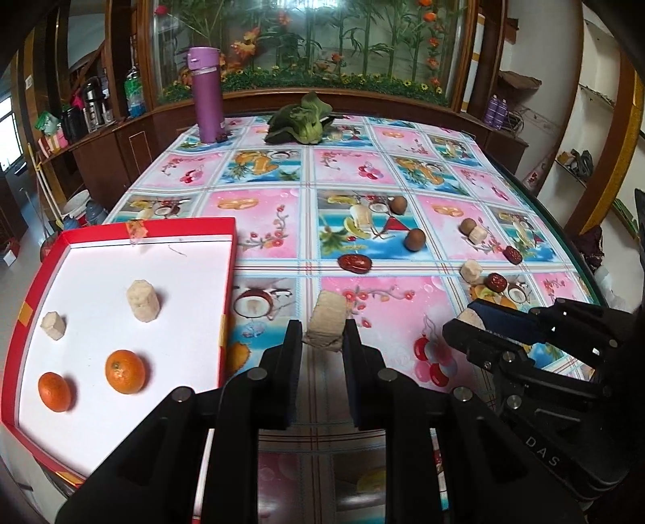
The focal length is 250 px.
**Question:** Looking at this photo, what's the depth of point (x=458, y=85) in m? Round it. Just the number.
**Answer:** 1.01

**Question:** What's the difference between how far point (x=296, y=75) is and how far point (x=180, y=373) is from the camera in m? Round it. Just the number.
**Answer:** 0.88

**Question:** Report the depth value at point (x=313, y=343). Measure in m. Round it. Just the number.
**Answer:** 0.11

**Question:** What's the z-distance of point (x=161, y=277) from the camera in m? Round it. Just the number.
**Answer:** 0.20

